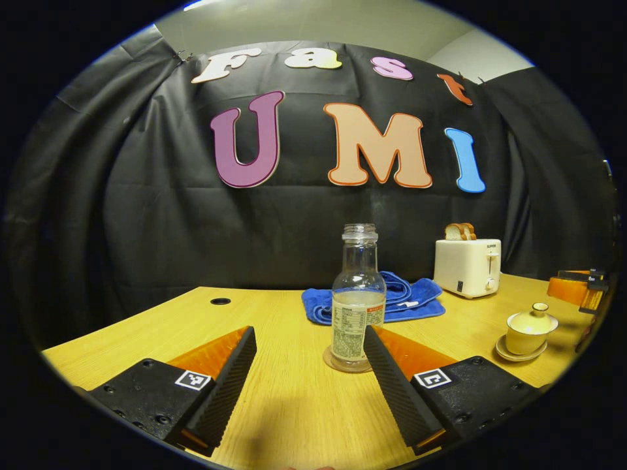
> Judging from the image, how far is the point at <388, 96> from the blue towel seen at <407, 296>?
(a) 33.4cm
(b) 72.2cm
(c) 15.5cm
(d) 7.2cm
b
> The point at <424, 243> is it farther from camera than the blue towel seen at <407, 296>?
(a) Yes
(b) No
a
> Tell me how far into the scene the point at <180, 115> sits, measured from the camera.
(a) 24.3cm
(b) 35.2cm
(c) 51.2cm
c
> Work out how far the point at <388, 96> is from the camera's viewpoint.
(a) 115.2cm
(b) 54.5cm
b
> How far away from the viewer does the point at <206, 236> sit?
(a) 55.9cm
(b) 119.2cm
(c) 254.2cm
a
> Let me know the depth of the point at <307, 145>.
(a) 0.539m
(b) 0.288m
a
